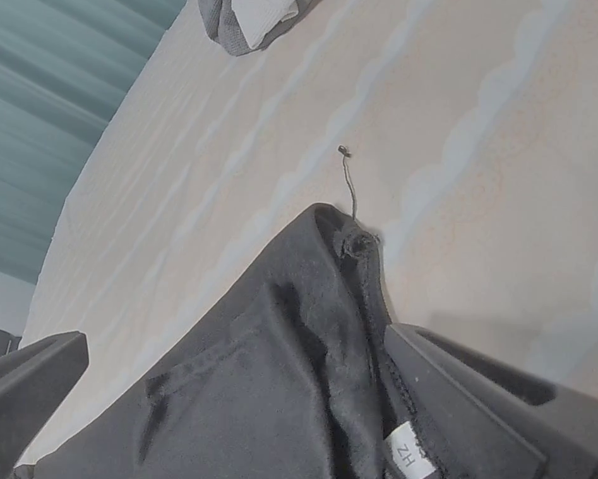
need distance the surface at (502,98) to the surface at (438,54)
roughly 4.6 cm

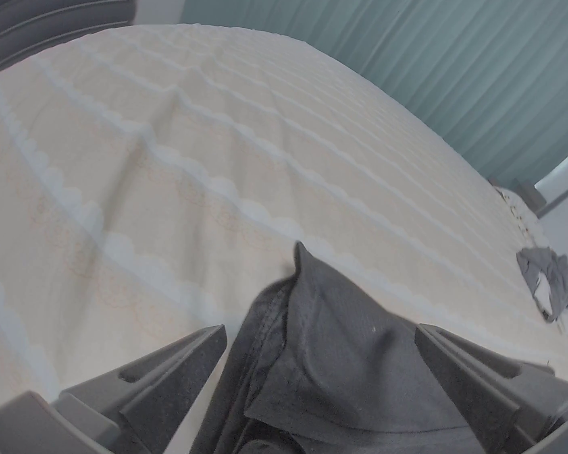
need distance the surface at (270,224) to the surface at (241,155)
roughly 7.3 cm

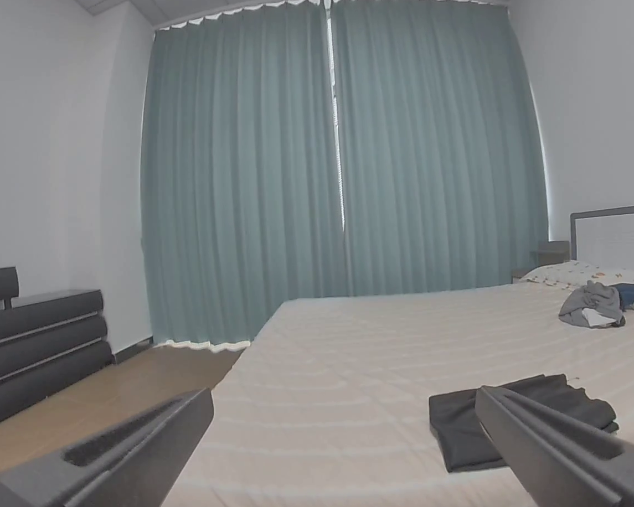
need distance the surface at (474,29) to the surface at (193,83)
roughly 246.4 cm

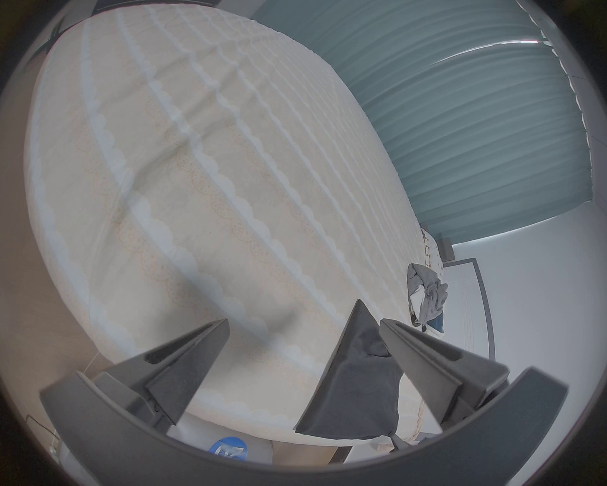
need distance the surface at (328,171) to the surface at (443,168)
roughly 152.9 cm

